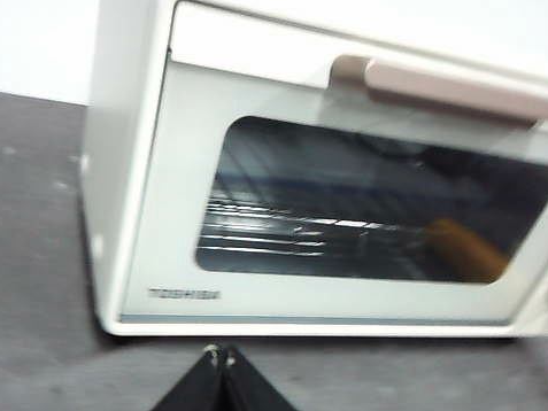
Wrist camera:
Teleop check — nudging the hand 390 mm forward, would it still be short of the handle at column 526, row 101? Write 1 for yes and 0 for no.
0
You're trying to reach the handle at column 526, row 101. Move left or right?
Right.
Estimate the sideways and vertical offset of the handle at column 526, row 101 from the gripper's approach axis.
154 mm right / 52 mm up.
